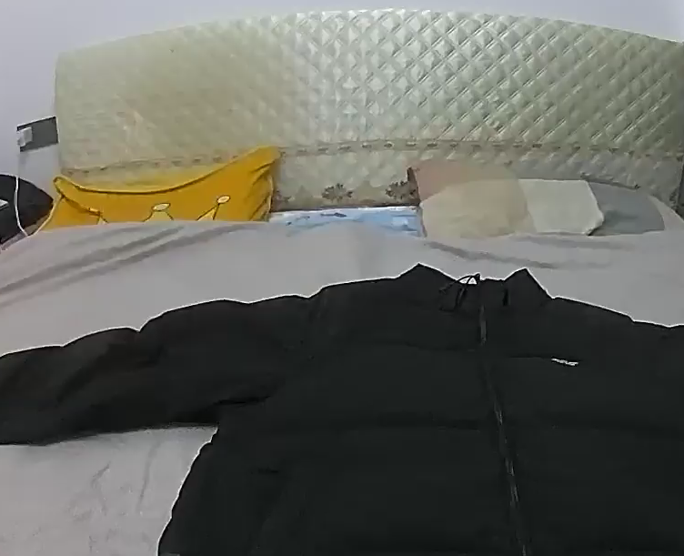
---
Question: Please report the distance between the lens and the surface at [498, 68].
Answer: ~4.7 ft

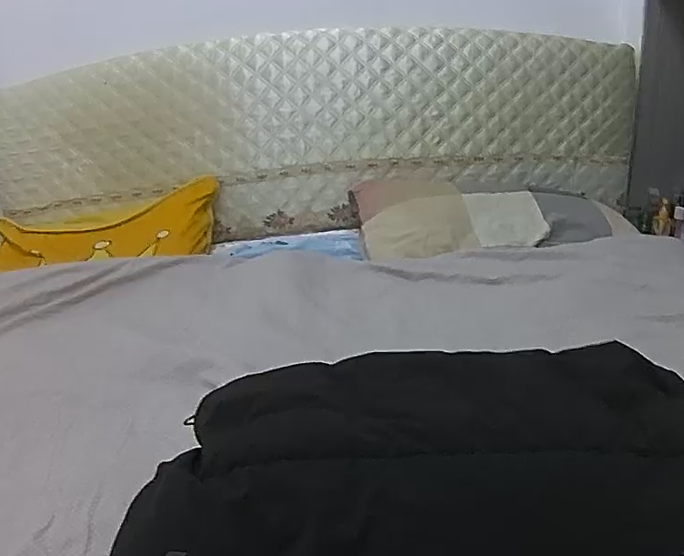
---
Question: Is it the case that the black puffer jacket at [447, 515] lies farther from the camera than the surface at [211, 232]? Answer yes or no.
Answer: no

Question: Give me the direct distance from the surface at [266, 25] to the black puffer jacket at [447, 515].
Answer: ~4.7 ft

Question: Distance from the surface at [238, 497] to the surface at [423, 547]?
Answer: ~0.4 ft

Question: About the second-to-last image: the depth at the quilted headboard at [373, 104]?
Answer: ~4.9 ft

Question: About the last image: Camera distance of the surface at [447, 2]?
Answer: ~4.7 ft

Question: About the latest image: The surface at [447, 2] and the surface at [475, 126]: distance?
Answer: ~1.3 ft

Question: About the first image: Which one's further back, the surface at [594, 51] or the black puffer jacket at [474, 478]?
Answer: the surface at [594, 51]

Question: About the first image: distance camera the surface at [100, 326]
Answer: ~3.1 ft

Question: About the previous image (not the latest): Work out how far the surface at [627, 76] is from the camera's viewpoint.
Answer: ~4.6 ft

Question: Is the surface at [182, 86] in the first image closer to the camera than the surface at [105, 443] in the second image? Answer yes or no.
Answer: no

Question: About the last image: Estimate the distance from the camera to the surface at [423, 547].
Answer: ~0.9 ft

